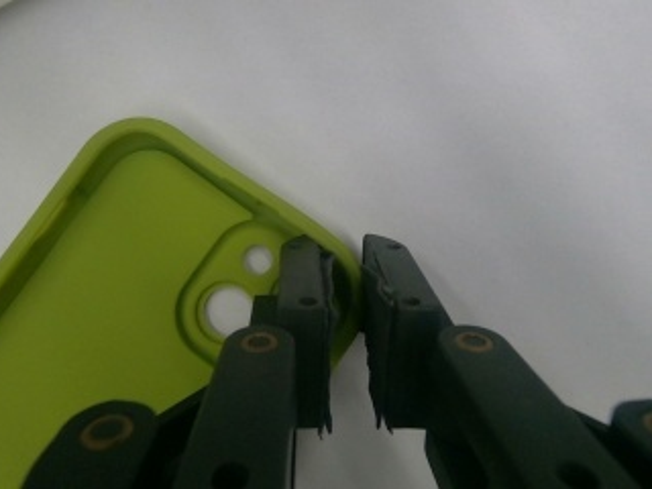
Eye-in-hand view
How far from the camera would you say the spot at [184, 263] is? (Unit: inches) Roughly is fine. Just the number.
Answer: 4
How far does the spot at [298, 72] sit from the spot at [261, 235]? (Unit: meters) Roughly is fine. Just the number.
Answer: 0.05
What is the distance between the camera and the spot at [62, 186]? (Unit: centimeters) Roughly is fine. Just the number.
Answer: 9
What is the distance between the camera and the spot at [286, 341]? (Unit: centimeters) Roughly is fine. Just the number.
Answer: 7
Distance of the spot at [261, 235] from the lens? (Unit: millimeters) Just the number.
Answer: 94
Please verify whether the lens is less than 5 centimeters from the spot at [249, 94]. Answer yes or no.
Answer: No.
